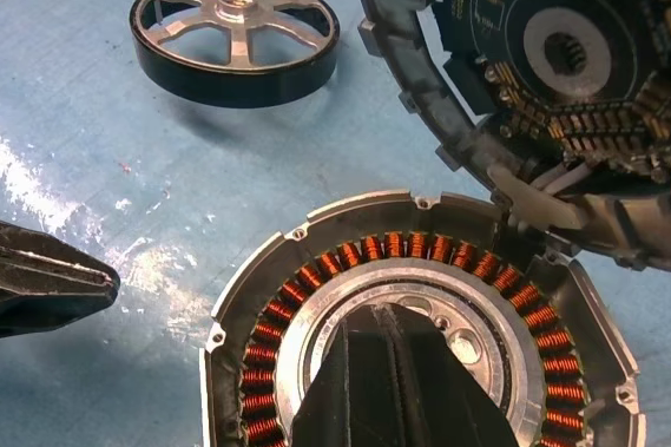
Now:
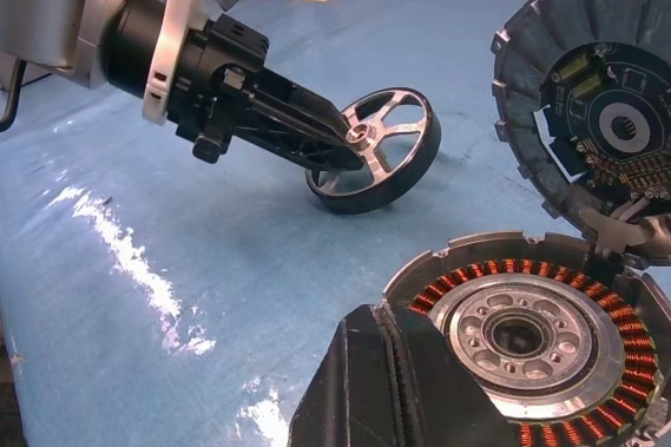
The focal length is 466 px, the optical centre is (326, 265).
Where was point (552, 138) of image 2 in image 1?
[447, 54]
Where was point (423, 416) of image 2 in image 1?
on the gripper
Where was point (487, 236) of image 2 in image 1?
[363, 201]
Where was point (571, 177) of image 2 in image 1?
[476, 117]
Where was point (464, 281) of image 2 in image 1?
[332, 275]
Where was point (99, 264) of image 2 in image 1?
out of view
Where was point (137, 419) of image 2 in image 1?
out of view
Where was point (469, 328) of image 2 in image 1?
hidden
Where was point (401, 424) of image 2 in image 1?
on the gripper
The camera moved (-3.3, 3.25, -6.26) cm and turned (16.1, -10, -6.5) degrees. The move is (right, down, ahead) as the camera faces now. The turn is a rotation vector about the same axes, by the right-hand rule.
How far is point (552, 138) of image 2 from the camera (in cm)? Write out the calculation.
Same point in image 1: (447, 54)
Lens distortion: small
Without the rotation = (447, 54) rotated by (-16.1, 10, 6.5) degrees = (542, 208)
Shift in y = 208 − 138 = 70 px
Pixels from centre = 208 − 265 = -57 px
Depth = (focal length × move down − pixels from centre × move ahead) ÷ shift = (466 × 3.25 − (-57) × (-6.26)) ÷ 70 = (1514.5 − 356.82) ÷ 70 = 1157.68 ÷ 70 = 16.5 cm
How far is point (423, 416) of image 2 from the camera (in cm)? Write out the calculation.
Same point in image 1: it moves with the camera, so can't triangulate
Estimated depth ≈ 6.4 cm
